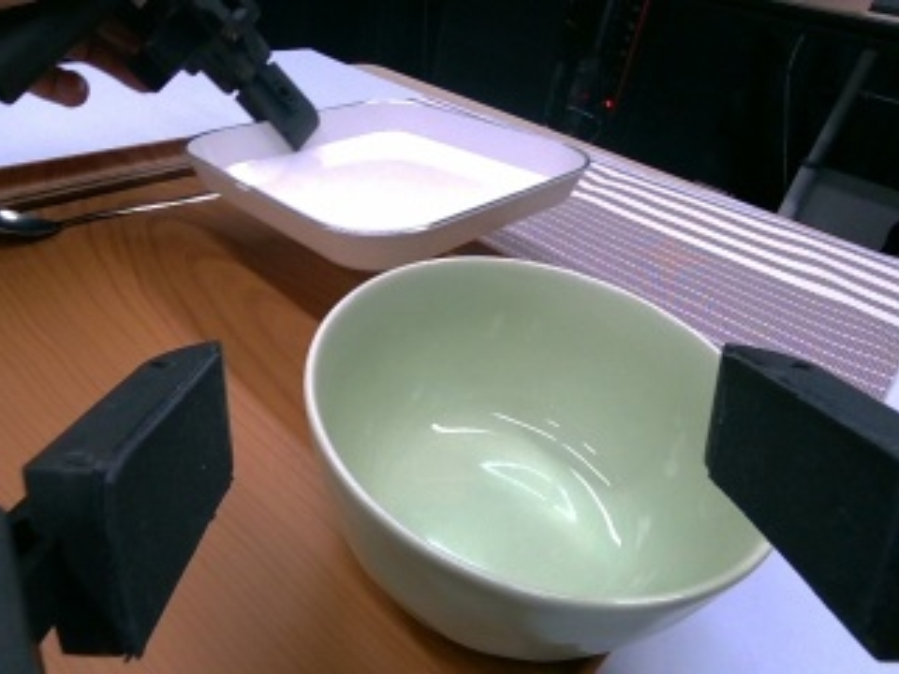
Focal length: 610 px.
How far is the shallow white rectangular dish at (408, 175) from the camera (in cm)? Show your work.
Actual size ≈ 17.1 cm
Edge pixels: (242, 210), (574, 149)
Size in pixels = sqrt((574 - 242)^2 + (210 - 149)^2) = 338 px
Distance from the camera = focal length * actual size / size in pixels = 610 * 17.1 / 338 = 30.9 cm
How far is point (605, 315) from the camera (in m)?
0.201
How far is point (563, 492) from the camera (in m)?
0.207
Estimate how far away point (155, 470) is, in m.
0.072
